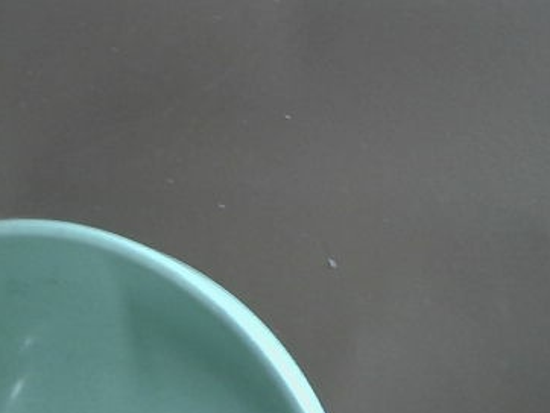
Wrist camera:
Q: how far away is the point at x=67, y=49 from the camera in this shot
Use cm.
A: Roughly 27.5 centimeters
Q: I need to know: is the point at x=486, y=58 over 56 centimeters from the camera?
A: Nope
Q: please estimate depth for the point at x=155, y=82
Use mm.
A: Roughly 267 millimeters
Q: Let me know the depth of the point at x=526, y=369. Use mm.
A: Roughly 237 millimeters
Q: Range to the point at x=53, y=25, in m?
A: Roughly 0.277 meters
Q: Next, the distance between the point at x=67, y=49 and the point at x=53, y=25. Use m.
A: Roughly 0.012 meters
